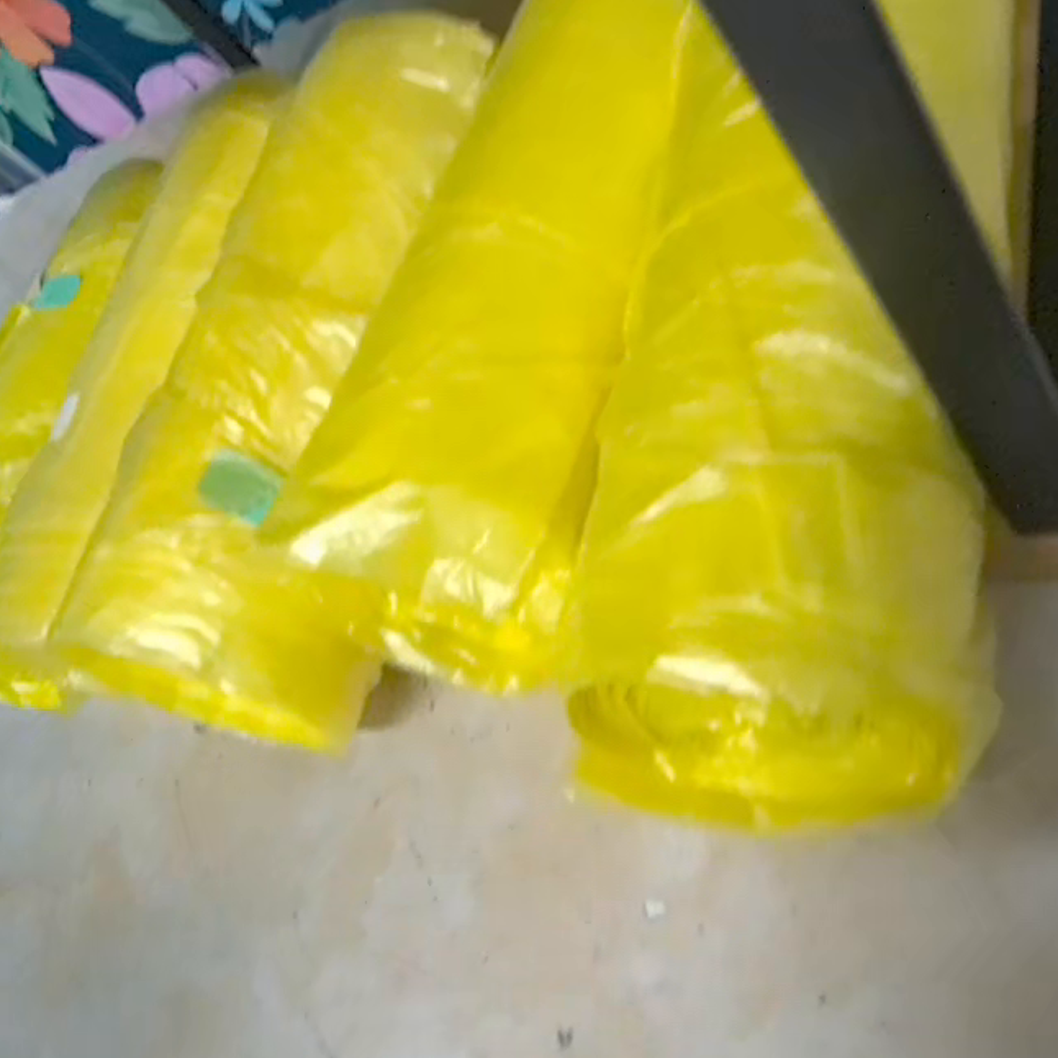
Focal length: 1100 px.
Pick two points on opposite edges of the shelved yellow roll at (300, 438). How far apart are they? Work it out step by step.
Actual size ≈ 13.8 cm
Edge pixels: (190, 716), (466, 23)
Size in the image = √((466 − 190)² + (716 − 23)²) = 746 px
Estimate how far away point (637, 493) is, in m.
0.142
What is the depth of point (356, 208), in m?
0.208
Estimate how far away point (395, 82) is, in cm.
21.8
